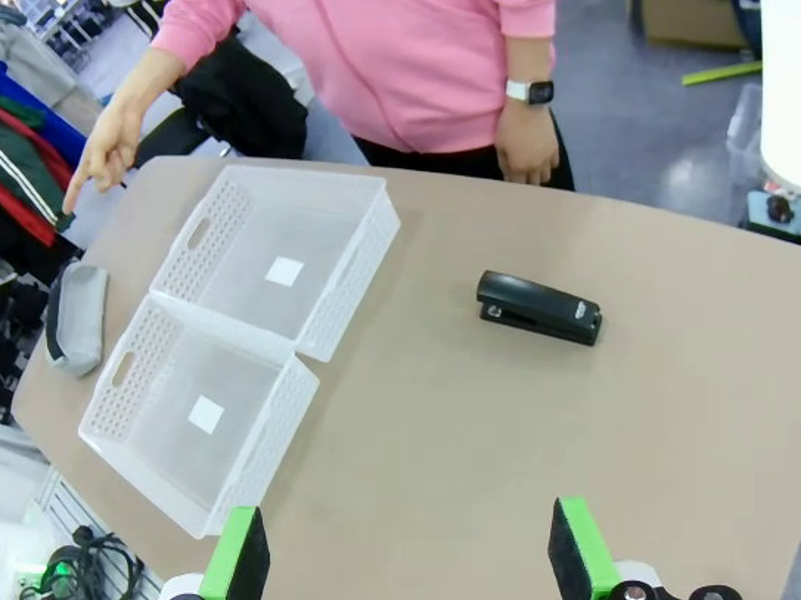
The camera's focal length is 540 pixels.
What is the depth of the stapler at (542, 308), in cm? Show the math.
True size ≈ 11.7 cm
Endpoints: (477, 292), (600, 323)
Apparent size = √((600 − 477)² + (323 − 292)²) = 127 px
Depth = focal length × true size / apparent size = 540 × 11.7 / 127 = 49.7 cm
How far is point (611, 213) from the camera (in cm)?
52.4
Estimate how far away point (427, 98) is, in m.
0.619
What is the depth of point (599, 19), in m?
1.938
